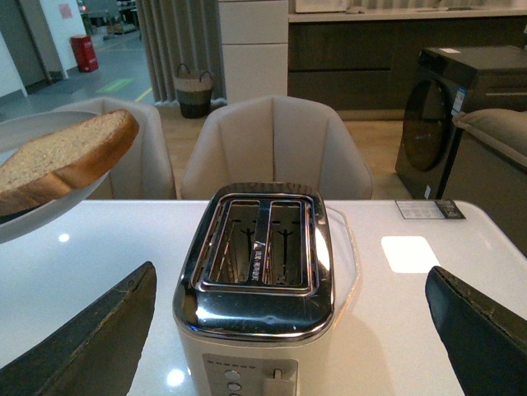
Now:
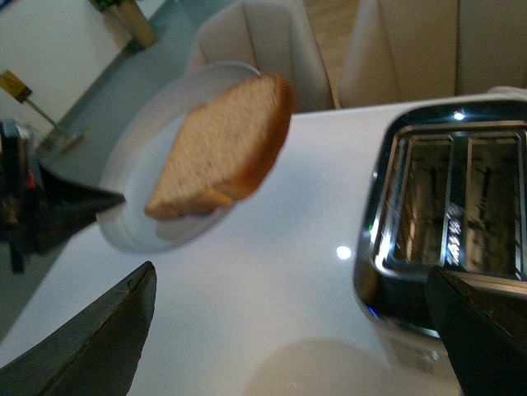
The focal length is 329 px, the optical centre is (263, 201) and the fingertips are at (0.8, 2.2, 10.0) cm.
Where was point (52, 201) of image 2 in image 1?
out of view
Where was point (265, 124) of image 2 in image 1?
[113, 132]
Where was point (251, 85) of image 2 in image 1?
[103, 117]
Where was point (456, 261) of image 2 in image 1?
[257, 278]
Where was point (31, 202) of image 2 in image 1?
out of view
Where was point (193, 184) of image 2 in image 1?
[28, 177]
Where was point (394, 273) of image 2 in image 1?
[208, 291]
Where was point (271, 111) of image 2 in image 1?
[119, 125]
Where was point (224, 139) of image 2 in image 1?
[70, 147]
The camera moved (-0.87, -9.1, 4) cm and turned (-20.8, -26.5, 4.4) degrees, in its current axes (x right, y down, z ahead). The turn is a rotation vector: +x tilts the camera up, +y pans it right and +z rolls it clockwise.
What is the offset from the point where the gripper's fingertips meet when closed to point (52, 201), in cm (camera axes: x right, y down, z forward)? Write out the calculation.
Same point in image 1: out of view, so can't triangulate
Depth by eye ≈ 27.3 cm
Right of the camera ≈ -17.7 cm
Down from the camera ≈ 0.0 cm
From the fingertips = (right, down, depth) - fingertips = (-17.7, 0.0, 27.3) - (0.8, 2.2, 10.0) = (-18.5, -2.2, 17.3) cm
If I closed now, would that point be between the fingertips? no
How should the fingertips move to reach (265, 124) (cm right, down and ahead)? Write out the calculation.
Same point in image 1: (113, 132)
Lens distortion: small
With the camera's turn undone = (113, 132) rotated by (20.8, 26.5, -4.4) degrees = (257, 11)
Shift in y = 11 - 124 = -113 px
Pixels from centre = 11 - 201 = -190 px
Depth = (focal length · move down - pixels from centre · move ahead) / shift = (329 · (-9.1) - (-190) · 4) / (-113) = (-2993.9 - (-760)) / (-113) = -2233.9 / (-113) = 19.8 cm
Right of the camera = (x - centre x) · depth / focal length = (265 - 263) · 19.8 / 329 = 0.1 cm
Down from the camera = (y - centre y) · depth / focal length = (124 - 201) · 19.8 / 329 = -4.6 cm
From the fingertips = (right, down, depth) - fingertips = (0.1, -4.6, 19.8) - (0.8, 2.2, 10.0) = (-0.7, -6.8, 9.8) cm
If I closed now, would that point be between the fingertips? no
